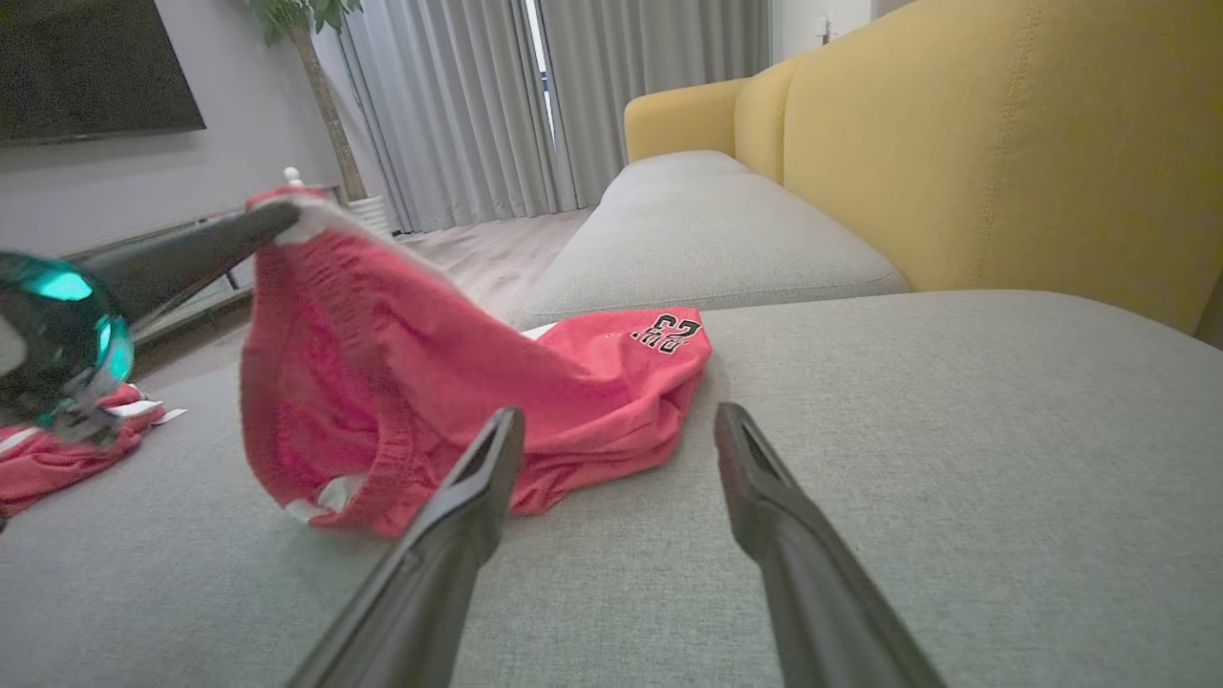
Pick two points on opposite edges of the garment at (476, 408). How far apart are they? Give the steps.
Physical size ≈ 20.5 cm
Endpoints: (249, 337), (656, 465)
Apparent size = √((656 − 249)² + (465 − 337)²) = 427 px
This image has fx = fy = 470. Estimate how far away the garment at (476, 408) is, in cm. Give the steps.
Depth = focal length × physical size ÷ apparent size = 470 × 20.5 ÷ 427 = 22.6 cm
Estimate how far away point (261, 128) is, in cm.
268.3
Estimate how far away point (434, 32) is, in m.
3.267
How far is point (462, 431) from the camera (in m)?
0.237
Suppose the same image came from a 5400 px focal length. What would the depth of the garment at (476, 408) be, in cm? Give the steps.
Depth = focal length × physical size ÷ apparent size = 5400 × 20.5 ÷ 427 = 259.3 cm
